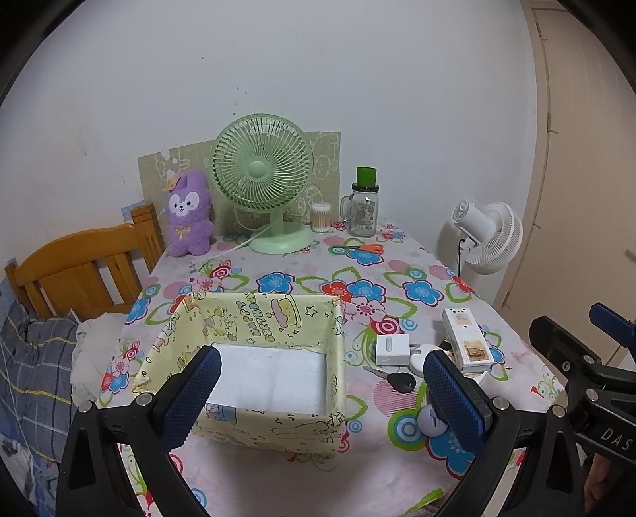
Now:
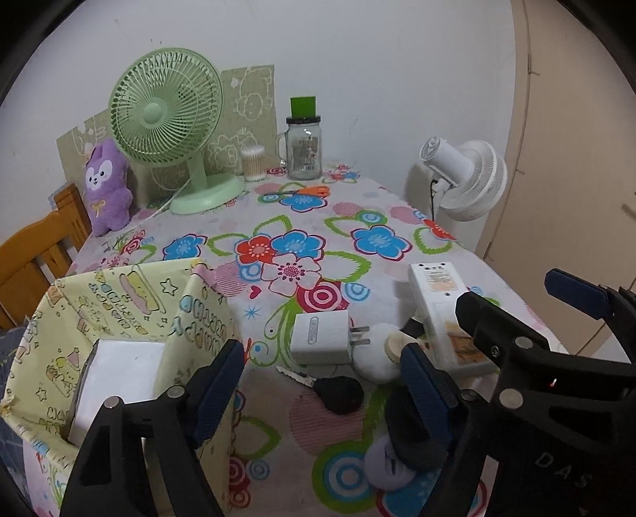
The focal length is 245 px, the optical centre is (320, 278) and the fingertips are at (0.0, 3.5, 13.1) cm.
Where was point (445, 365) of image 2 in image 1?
[463, 364]
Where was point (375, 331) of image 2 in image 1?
[423, 347]
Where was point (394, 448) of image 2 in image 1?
[435, 411]
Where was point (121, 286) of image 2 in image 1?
[270, 306]
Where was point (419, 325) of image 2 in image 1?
[448, 344]
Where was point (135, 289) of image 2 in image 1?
[282, 310]
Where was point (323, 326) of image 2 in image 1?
[394, 342]
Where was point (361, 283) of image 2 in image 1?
[412, 320]
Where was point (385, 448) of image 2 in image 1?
[430, 412]
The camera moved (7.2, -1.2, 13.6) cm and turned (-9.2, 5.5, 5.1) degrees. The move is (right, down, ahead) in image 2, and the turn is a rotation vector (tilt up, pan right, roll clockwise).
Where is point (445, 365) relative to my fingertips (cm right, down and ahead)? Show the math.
Same point in image 1: (463, 364)
Lens distortion: too large to triangulate
Depth by eye: about 13.1 cm
Right of the camera: about 7.8 cm
Down from the camera: about 5.4 cm
From the fingertips = (right, down, depth) - fingertips = (7.8, 5.4, 13.1) - (0.0, 3.5, 13.1) = (7.8, 1.9, 0.0) cm
Would closing now pinch that exact spot? no
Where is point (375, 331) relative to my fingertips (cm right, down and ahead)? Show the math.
Same point in image 1: (423, 347)
Lens distortion: too large to triangulate
Depth by eye: about 19.7 cm
Right of the camera: about 4.6 cm
Down from the camera: about 4.4 cm
From the fingertips = (right, down, depth) - fingertips = (4.6, 4.4, 19.7) - (0.0, 3.5, 13.1) = (4.6, 0.9, 6.6) cm
Would closing now pinch that exact spot? no
